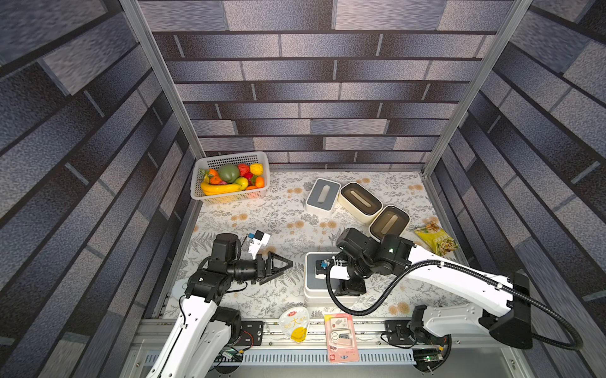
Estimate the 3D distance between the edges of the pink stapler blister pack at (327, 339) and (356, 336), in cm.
9.6
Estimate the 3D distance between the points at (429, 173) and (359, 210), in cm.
55.4
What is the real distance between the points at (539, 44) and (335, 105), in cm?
64.2
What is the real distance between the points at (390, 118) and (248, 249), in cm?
84.1
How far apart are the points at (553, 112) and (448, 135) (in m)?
0.46
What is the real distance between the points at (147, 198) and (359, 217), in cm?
82.0
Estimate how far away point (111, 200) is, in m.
0.65
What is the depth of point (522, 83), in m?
0.71
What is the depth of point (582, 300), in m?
0.56
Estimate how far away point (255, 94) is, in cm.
94.8
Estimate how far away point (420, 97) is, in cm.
96.6
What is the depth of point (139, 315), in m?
0.77
